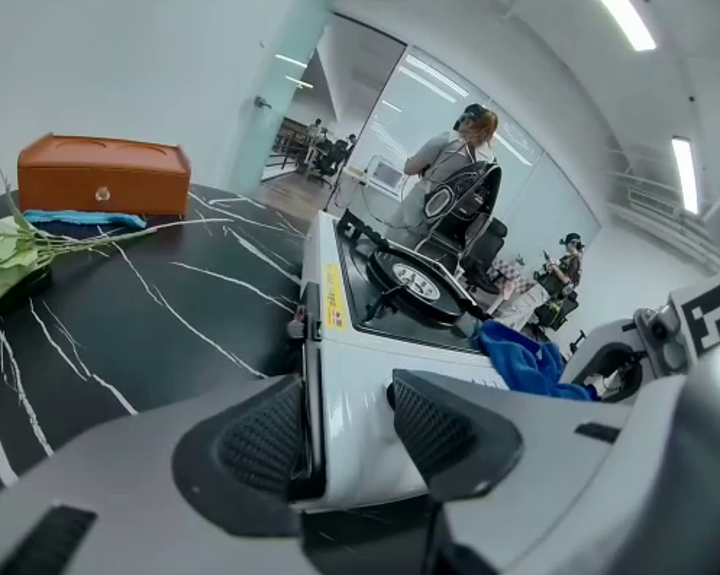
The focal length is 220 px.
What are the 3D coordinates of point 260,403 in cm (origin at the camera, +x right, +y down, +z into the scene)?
(-3.4, 4.1, 6.9)

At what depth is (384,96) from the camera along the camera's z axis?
190.4cm

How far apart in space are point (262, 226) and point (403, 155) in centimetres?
245.1

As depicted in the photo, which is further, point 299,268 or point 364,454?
point 299,268

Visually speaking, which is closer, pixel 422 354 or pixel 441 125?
pixel 422 354

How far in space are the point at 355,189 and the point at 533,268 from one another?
2833 millimetres

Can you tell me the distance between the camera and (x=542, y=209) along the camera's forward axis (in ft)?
8.412

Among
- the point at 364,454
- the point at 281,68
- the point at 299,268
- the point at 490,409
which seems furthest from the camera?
the point at 281,68

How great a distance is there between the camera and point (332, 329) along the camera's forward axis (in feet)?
0.445

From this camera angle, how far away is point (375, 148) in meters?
2.202

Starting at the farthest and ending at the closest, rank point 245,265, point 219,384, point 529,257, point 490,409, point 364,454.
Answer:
1. point 529,257
2. point 245,265
3. point 219,384
4. point 364,454
5. point 490,409

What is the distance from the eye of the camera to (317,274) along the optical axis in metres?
0.181

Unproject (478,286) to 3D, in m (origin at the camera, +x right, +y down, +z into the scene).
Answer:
(1.487, 0.001, 2.605)

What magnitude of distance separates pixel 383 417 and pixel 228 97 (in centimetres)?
177.1

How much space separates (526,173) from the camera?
2324mm

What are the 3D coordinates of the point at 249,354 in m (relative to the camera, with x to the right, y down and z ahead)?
(-0.095, 0.060, 0.177)

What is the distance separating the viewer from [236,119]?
118.8cm

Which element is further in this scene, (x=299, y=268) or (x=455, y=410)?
(x=299, y=268)

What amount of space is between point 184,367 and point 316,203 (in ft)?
11.099

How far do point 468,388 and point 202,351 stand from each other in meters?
0.187

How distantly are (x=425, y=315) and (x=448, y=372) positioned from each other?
0.066 m

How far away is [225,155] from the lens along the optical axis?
132.0 cm

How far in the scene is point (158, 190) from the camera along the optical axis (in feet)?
0.709
